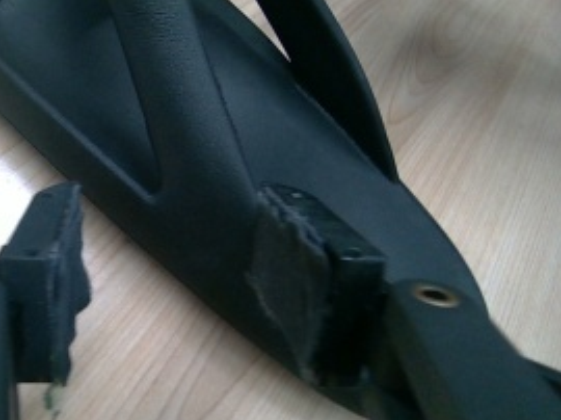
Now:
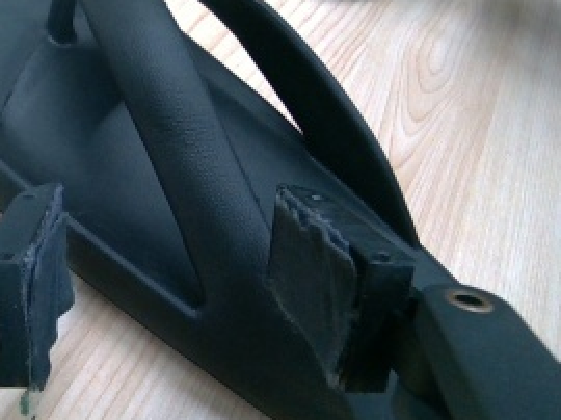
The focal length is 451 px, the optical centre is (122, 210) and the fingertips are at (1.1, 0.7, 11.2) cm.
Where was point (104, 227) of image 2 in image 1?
[78, 115]
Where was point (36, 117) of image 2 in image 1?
[27, 16]
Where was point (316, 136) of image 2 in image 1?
[303, 62]
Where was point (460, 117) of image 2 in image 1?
[472, 85]
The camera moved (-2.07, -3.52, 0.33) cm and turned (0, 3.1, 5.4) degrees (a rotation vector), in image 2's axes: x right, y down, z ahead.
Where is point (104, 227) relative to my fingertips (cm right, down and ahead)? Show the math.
Same point in image 1: (78, 115)
Lens distortion: small
With the camera's turn undone = (78, 115) rotated by (0, -3.1, -5.4) degrees = (44, 120)
Parallax in y = 120 - 227 = -107 px
Pixels from centre = 120 - 210 = -90 px
Depth = (focal length * move down - pixels from centre * move ahead) / parallax = (451 * (-3.52) - (-90) * 0.33) / (-107) = (-1587.52 - (-29.7)) / (-107) = -1557.82 / (-107) = 14.6 cm
Right of the camera = (x - centre x) * depth / focal length = (104 - 122) * 14.6 / 451 = -0.6 cm
Down from the camera = (y - centre y) * depth / focal length = (227 - 210) * 14.6 / 451 = 0.6 cm
Offset = (right, down, depth) - fingertips = (-0.6, 0.6, 14.6) - (1.1, 0.7, 11.2) = (-1.7, -0.1, 3.4) cm
Between the fingers? no
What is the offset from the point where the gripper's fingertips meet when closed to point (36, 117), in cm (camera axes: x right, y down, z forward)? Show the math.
Same point in image 1: (27, 16)
Lens distortion: small
With the camera's turn undone = (27, 16) rotated by (0, -3.1, -5.4) degrees = (-17, 24)
Parallax in y = 24 - 117 = -93 px
Pixels from centre = 24 - 210 = -186 px
Depth = (focal length * move down - pixels from centre * move ahead) / parallax = (451 * (-3.52) - (-186) * 0.33) / (-93) = (-1587.52 - (-61.38)) / (-93) = -1526.14 / (-93) = 16.4 cm
Right of the camera = (x - centre x) * depth / focal length = (36 - 122) * 16.4 / 451 = -3.1 cm
Down from the camera = (y - centre y) * depth / focal length = (117 - 210) * 16.4 / 451 = -3.4 cm
Offset = (right, down, depth) - fingertips = (-3.1, -3.4, 16.4) - (1.1, 0.7, 11.2) = (-4.2, -4.1, 5.2) cm
Between the fingers? no
